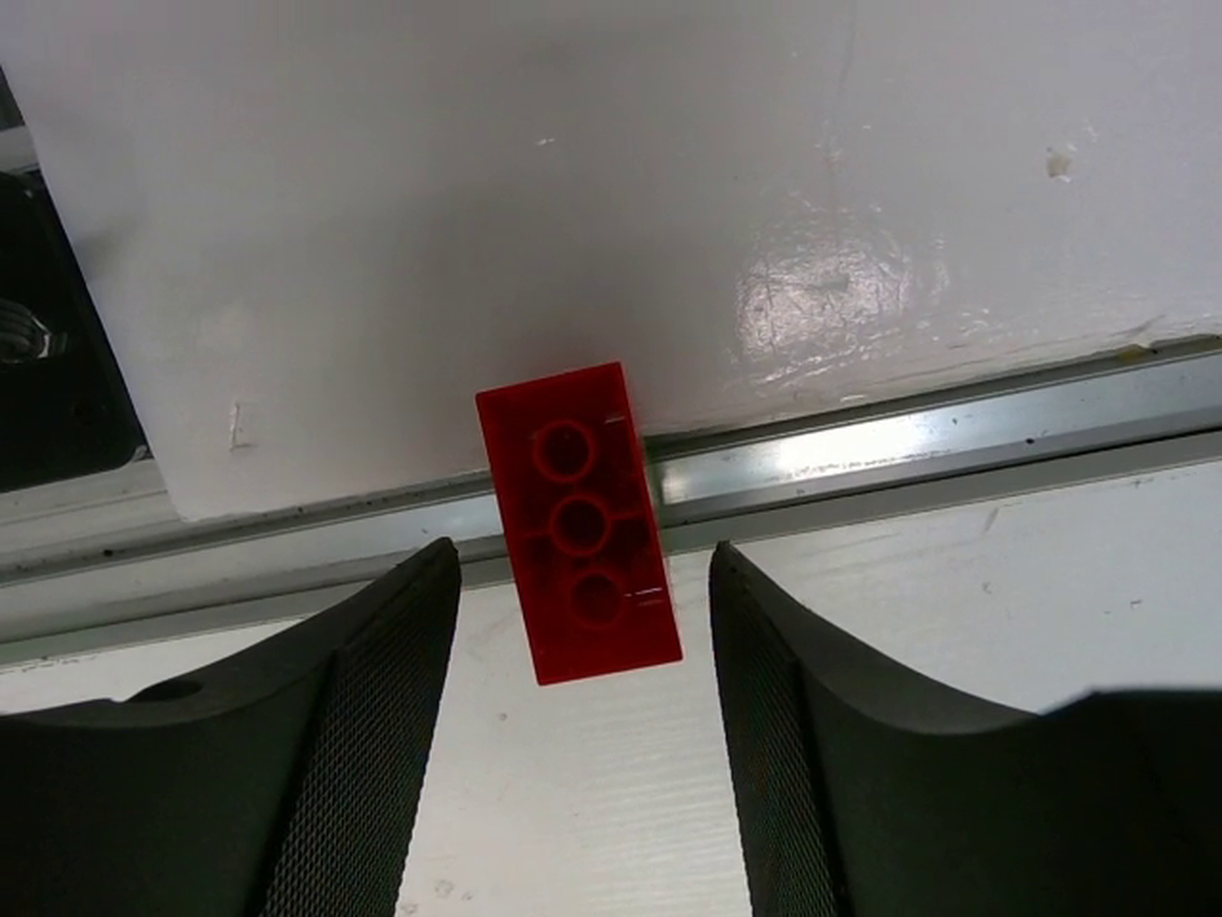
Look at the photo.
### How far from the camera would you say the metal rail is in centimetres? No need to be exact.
18 cm

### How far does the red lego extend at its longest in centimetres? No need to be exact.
6 cm

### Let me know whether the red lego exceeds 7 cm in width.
no

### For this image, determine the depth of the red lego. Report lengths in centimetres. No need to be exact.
16 cm

